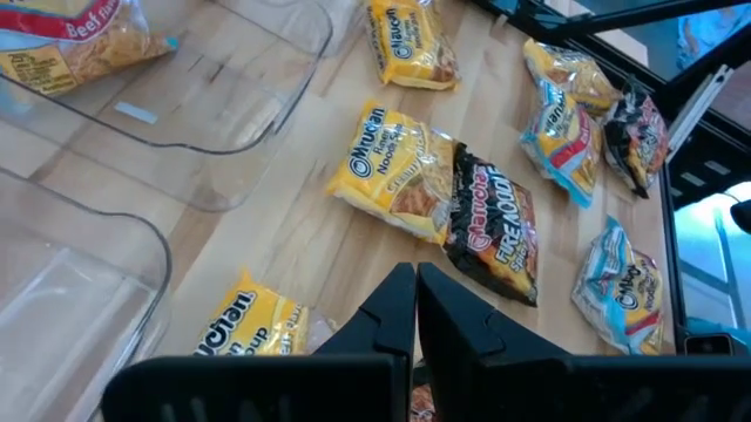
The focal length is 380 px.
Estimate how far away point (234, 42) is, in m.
0.393
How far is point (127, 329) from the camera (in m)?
0.255
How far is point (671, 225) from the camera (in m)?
0.523
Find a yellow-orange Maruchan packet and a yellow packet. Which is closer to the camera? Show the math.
Yellow-orange Maruchan packet: at (415, 58), depth ≈ 42.6 cm
Yellow packet: at (561, 65), depth ≈ 54.2 cm
Comparison: 42.6 < 54.2
Closer to the camera: yellow-orange Maruchan packet
